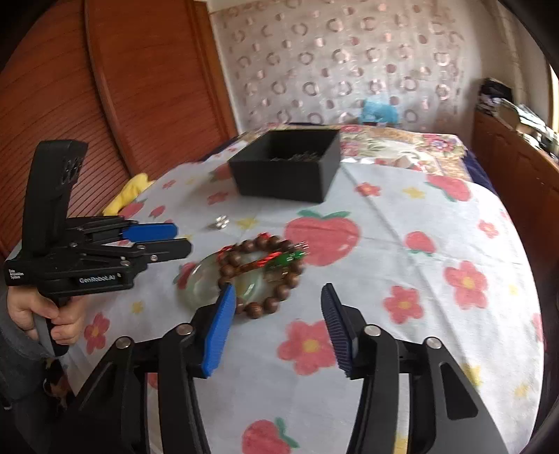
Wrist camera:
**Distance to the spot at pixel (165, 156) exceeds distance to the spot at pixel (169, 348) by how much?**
86.2 cm

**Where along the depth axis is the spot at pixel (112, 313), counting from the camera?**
18.2 cm

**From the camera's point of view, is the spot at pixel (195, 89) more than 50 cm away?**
yes

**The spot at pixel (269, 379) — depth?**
12.5 cm

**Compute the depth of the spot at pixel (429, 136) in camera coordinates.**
96.1 cm

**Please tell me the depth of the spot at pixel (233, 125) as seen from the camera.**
215.0 cm

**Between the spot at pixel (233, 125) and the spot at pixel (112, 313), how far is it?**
238.7 cm

